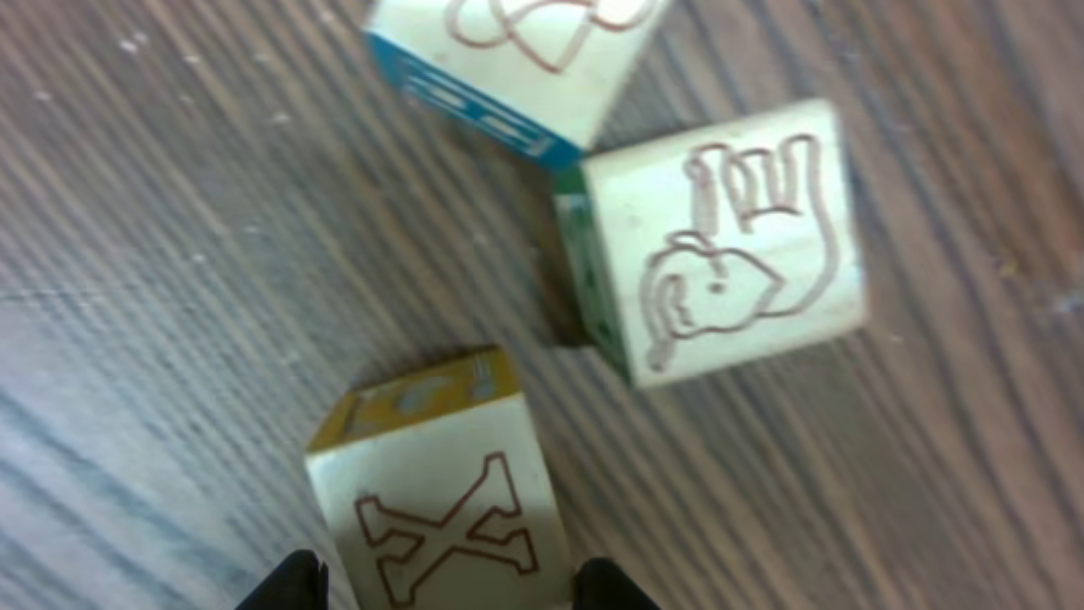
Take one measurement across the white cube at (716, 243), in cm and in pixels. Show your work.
Actual size ≈ 2.9 cm
Opposite edges: (688, 134), (747, 360)
Apparent size = √((747 - 688)² + (360 - 134)²) = 234 px
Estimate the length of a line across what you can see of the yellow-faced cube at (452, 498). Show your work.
Actual size ≈ 3.0 cm
Opposite edges: (334, 535), (544, 470)
Apparent size = √((544 - 334)² + (535 - 470)²) = 220 px
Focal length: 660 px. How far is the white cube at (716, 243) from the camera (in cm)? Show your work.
Depth = focal length · actual size / apparent size = 660 · 2.9 / 234 = 8.2 cm
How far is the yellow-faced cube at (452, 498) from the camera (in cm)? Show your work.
Depth = focal length · actual size / apparent size = 660 · 3.0 / 220 = 9.0 cm
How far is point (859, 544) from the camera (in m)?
0.12
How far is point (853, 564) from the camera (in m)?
0.12
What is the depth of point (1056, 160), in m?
0.11
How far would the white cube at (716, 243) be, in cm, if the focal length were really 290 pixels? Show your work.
Depth = focal length · actual size / apparent size = 290 · 2.9 / 234 = 3.6 cm
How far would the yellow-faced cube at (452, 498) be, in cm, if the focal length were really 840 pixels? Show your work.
Depth = focal length · actual size / apparent size = 840 · 3.0 / 220 = 11.5 cm
